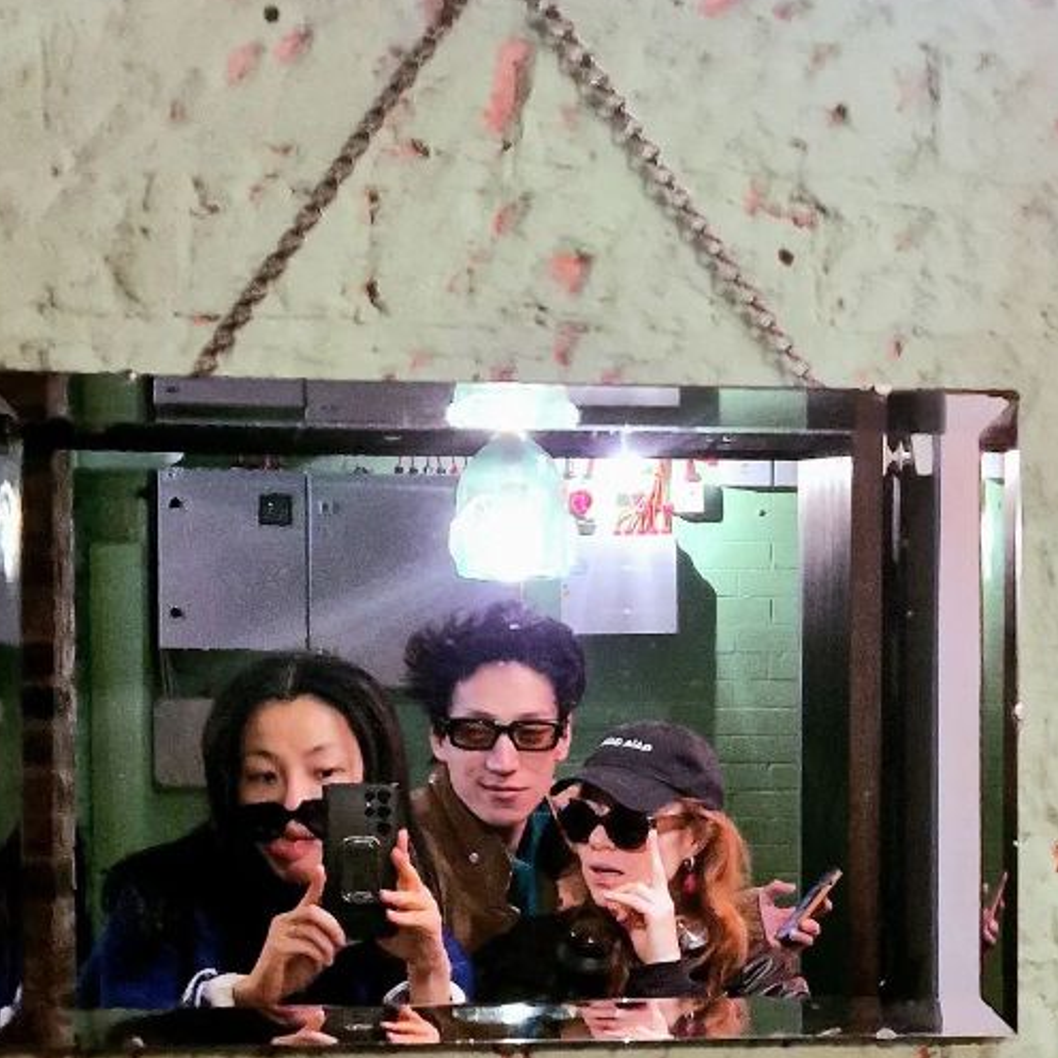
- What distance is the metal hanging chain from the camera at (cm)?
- 98.1 centimetres
